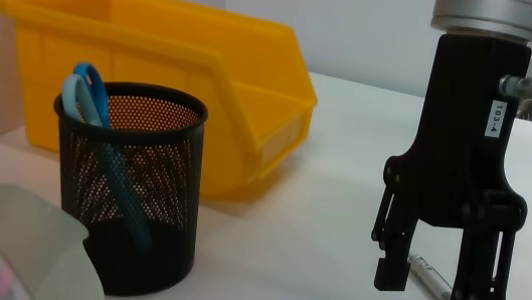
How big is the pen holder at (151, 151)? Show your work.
Actual span: about 12.9 cm
Edges: (130, 83), (130, 294)
Span in pixels = 294 - 83 = 211 px
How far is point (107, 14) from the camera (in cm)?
56.8
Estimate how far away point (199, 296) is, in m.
0.369
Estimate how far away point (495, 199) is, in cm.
28.4
